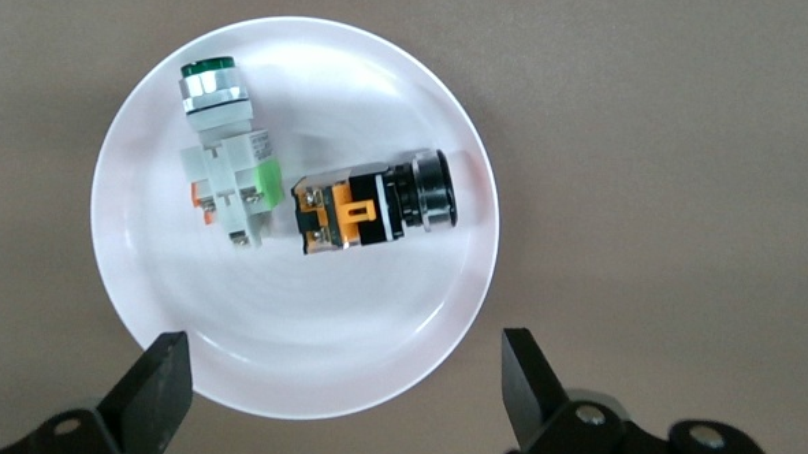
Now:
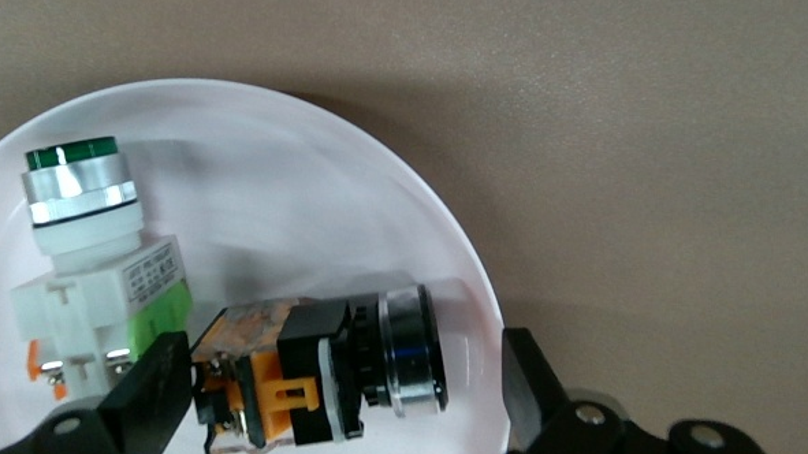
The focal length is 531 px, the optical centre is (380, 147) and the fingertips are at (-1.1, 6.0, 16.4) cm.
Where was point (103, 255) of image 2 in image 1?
[232, 130]
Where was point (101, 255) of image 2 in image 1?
[231, 130]
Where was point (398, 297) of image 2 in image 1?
[423, 156]
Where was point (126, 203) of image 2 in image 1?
[243, 99]
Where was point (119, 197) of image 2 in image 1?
[238, 95]
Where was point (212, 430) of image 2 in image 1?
[307, 239]
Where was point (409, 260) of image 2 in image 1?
[428, 140]
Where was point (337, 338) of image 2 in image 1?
[386, 176]
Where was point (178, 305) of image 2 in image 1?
[275, 173]
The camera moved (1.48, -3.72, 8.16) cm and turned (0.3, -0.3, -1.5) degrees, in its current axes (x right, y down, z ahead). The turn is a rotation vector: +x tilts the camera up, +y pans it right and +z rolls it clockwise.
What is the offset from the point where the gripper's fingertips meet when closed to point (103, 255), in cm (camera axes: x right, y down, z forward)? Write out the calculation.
Match in image 1: (232, 130)
Lens distortion: small
Corrected for the turn = (232, 130) rotated by (-0.3, 0.3, 1.5) degrees = (235, 129)
Parallax in x = 235 − 103 = 132 px
Pixels from centre = 235 − 380 = -145 px
Depth = (focal length × move right − pixels from centre × move ahead) / parallax = (531 × 1.48 − (-145) × 8.16) / 132 = (785.88 − (-1183.2)) / 132 = 1969.08 / 132 = 14.9 cm
Right of the camera = (x − centre x) × depth / focal length = (103 − 380) × 14.9 / 531 = -7.8 cm
Down from the camera = (y − centre y) × depth / focal length = (255 − 147) × 14.9 / 531 = 3.0 cm
Offset = (right, down, depth) − fingertips = (-7.8, 3.0, 14.9) − (-1.1, 6.0, 16.4) = (-6.7, -3.0, -1.5) cm
Would closing now pinch that exact spot? no
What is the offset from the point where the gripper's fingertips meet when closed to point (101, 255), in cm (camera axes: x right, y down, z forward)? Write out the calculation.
Match in image 1: (231, 130)
Lens distortion: small
Corrected for the turn = (231, 130) rotated by (-0.3, 0.3, 1.5) degrees = (234, 129)
Parallax in x = 234 − 101 = 133 px
Pixels from centre = 234 − 380 = -146 px
Depth = (focal length × move right − pixels from centre × move ahead) / parallax = (531 × 1.48 − (-146) × 8.16) / 133 = (785.88 − (-1191.36)) / 133 = 1977.24 / 133 = 14.9 cm
Right of the camera = (x − centre x) × depth / focal length = (101 − 380) × 14.9 / 531 = -7.8 cm
Down from the camera = (y − centre y) × depth / focal length = (255 − 147) × 14.9 / 531 = 3.0 cm
Offset = (right, down, depth) − fingertips = (-7.8, 3.0, 14.9) − (-1.1, 6.0, 16.4) = (-6.7, -3.0, -1.5) cm
Would closing now pinch that exact spot? no
